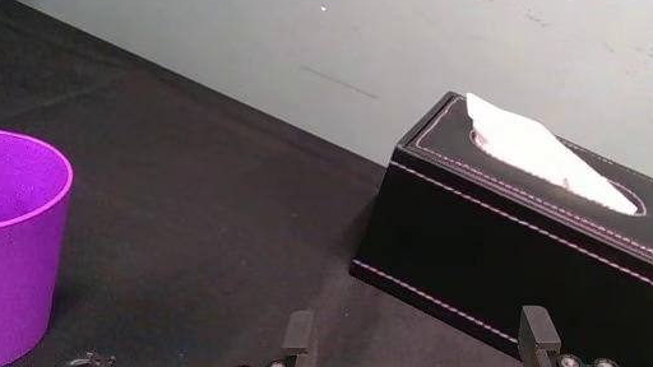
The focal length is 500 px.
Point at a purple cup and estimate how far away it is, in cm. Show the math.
Pixel: (22, 176)
Edge pixels: (22, 135), (22, 354)
Apparent span = 354 - 135 = 219 px
Physical span: about 9.0 cm
Distance = focal length * physical span / apparent span = 500 * 9.0 / 219 = 20.5 cm
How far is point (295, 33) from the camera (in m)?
0.70
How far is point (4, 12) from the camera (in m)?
0.47
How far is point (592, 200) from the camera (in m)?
0.29
